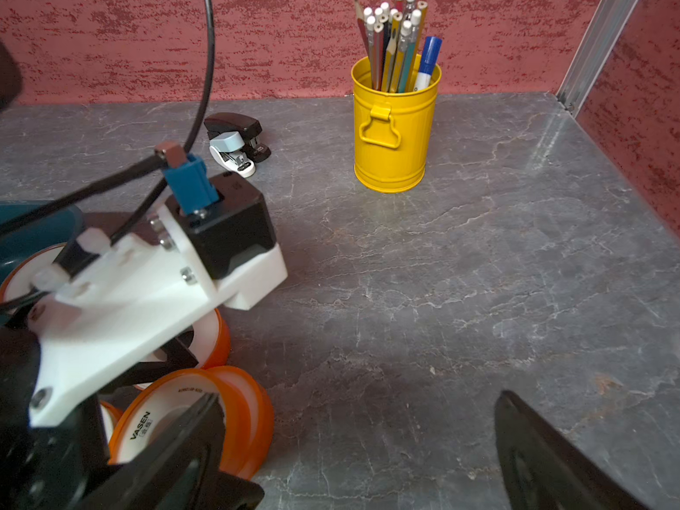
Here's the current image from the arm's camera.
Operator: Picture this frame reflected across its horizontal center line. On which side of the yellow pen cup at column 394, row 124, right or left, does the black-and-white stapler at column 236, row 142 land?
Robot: Left
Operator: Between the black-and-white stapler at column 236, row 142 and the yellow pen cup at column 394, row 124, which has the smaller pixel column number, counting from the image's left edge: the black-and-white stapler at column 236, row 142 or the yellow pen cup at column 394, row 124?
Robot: The black-and-white stapler
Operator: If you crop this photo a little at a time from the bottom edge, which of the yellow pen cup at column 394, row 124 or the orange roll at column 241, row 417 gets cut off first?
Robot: The orange roll
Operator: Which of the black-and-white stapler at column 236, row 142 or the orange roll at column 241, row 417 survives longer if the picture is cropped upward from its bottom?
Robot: The black-and-white stapler
